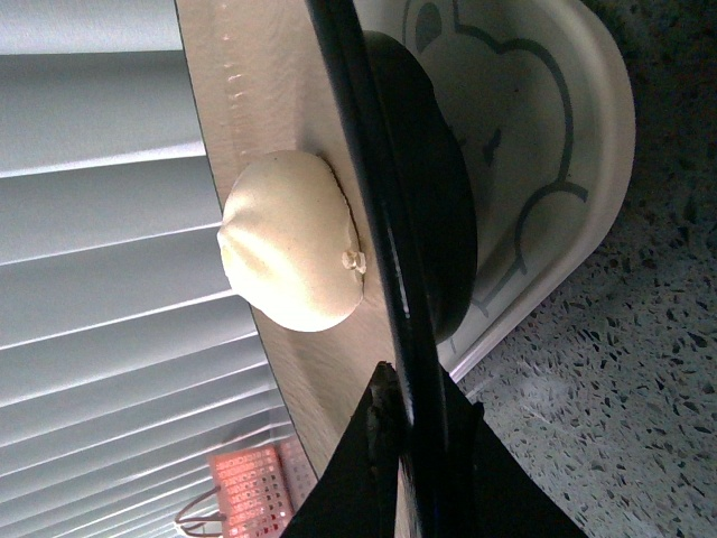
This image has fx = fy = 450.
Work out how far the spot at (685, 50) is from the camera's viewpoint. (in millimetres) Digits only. 77
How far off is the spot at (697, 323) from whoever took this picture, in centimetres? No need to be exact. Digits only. 8
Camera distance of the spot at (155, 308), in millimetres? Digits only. 612
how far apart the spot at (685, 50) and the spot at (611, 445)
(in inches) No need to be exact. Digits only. 3
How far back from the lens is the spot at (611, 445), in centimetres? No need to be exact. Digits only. 11
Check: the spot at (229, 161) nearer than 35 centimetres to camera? Yes.
